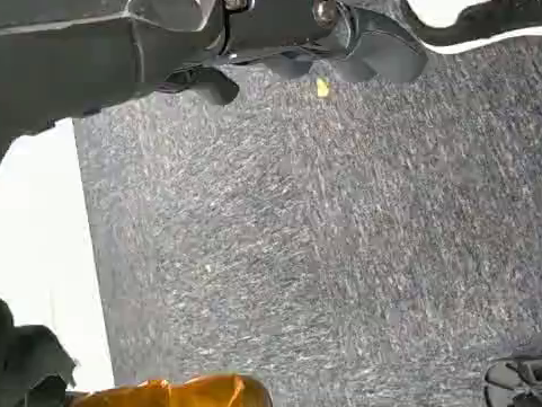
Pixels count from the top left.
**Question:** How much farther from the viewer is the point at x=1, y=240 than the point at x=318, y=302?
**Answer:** approx. 0.447 m

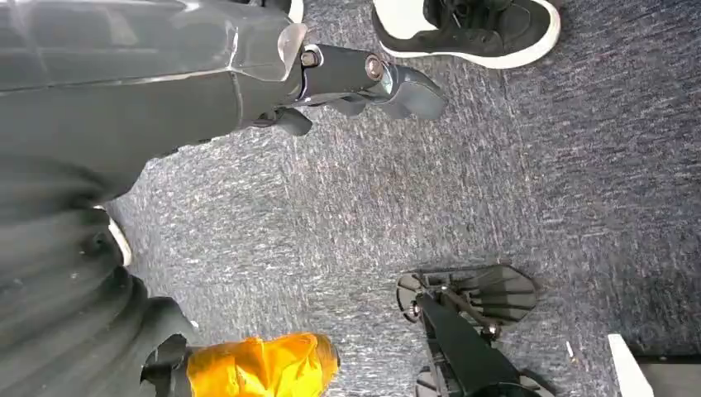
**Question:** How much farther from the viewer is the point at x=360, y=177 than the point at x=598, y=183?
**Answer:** approx. 0.183 m

